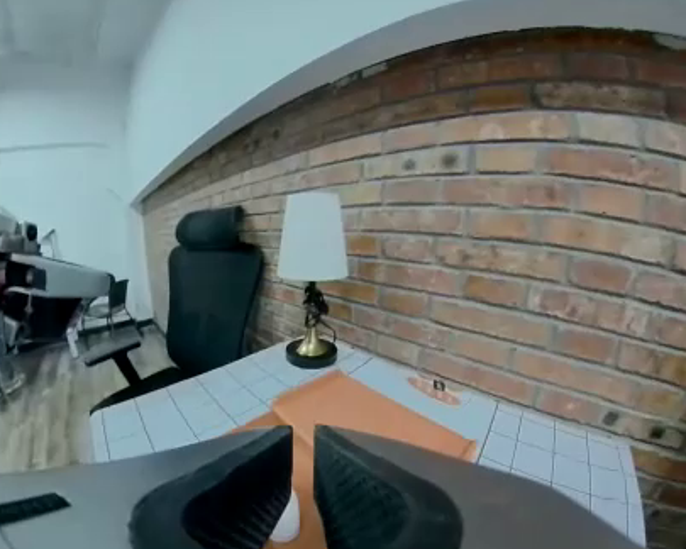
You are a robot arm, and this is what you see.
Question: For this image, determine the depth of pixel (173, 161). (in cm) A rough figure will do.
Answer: ~109 centimetres

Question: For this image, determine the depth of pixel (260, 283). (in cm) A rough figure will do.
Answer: ~93 centimetres

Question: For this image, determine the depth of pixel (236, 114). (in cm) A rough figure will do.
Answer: ~70 centimetres

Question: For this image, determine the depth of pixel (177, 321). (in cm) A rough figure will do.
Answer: ~97 centimetres

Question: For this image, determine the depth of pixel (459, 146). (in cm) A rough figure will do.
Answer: ~47 centimetres

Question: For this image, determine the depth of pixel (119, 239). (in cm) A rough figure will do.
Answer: ~224 centimetres

